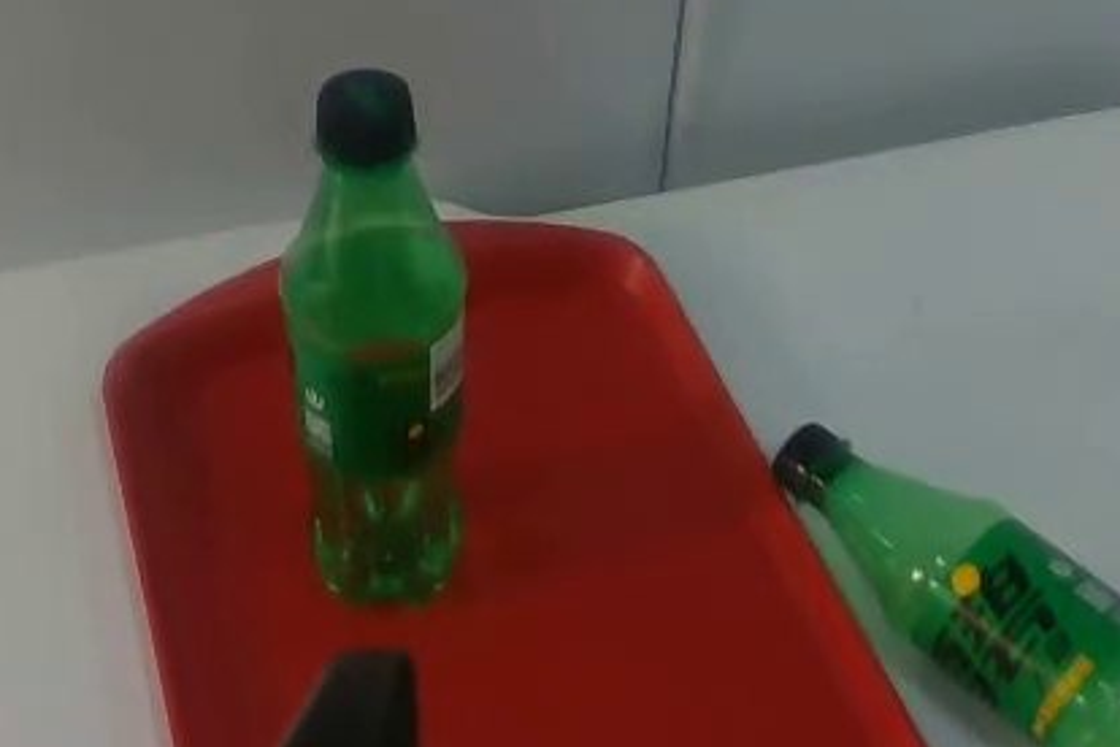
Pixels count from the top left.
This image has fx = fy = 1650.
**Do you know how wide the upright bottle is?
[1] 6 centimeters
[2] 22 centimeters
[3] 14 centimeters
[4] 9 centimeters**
[1] 6 centimeters

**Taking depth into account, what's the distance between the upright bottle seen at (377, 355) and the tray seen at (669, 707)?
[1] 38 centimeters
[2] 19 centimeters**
[2] 19 centimeters

